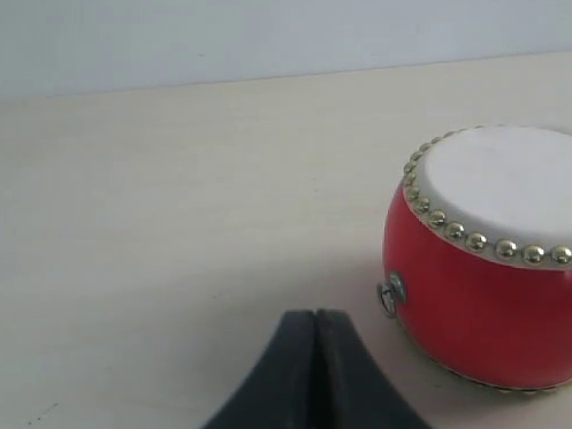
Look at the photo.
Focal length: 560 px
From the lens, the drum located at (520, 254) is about 25 centimeters away.
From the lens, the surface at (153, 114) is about 62 centimeters away.
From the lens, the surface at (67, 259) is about 43 centimeters away.
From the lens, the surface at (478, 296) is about 27 centimeters away.
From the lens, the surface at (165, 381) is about 34 centimeters away.
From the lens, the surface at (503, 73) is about 65 centimeters away.
